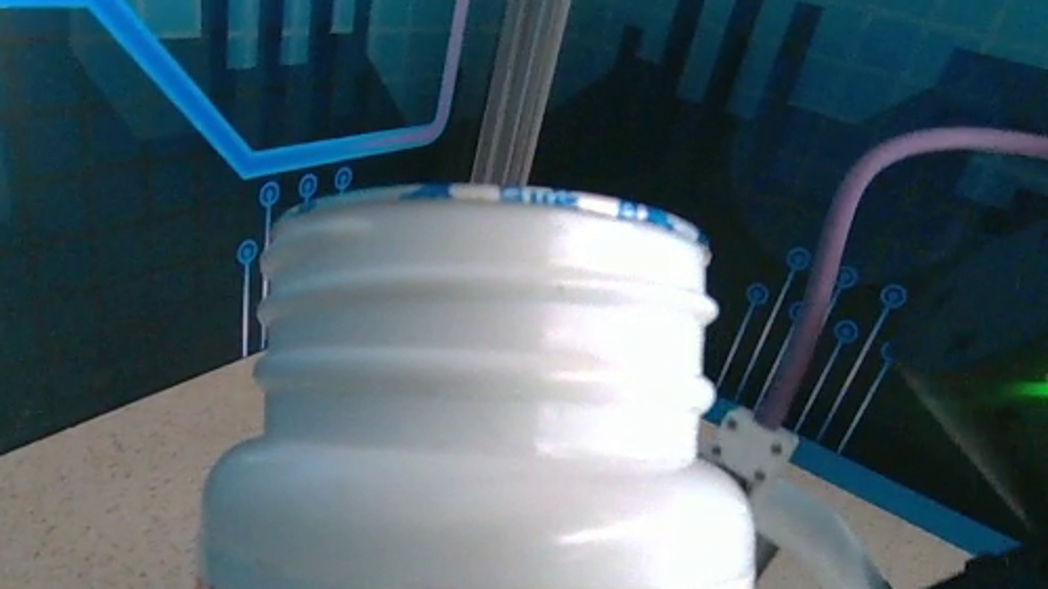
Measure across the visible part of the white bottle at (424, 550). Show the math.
Real size: about 4.2 cm
Edge pixels: (201, 540), (750, 565)
Size in the image = sqrt((750 - 201)^2 + (565 - 540)^2) = 550 px
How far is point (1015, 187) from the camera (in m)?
0.53
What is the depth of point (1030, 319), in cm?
17.5
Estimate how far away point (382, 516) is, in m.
0.05
